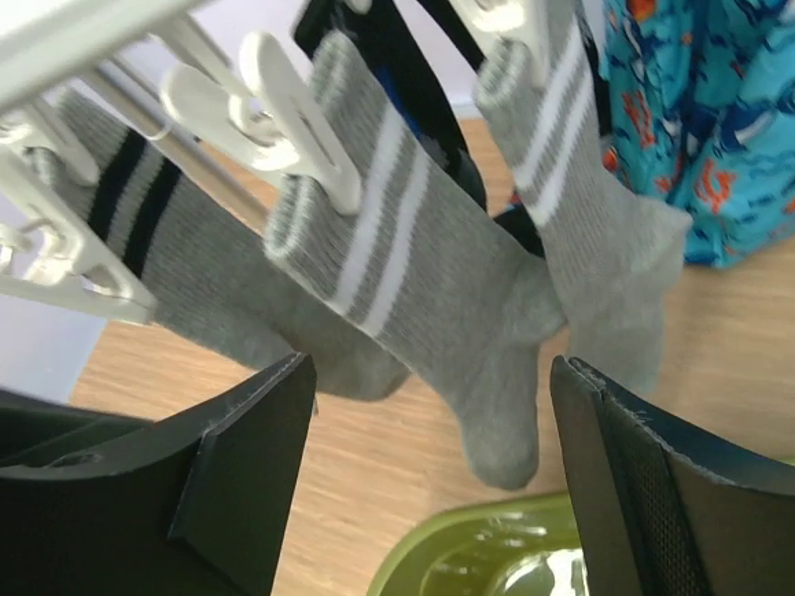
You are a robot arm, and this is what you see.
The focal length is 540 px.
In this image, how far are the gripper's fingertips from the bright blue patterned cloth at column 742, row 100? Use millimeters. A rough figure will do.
250 millimetres
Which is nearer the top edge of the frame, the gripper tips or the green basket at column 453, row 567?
the gripper tips
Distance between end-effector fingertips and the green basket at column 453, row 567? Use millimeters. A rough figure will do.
239 millimetres
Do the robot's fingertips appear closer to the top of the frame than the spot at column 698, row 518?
yes
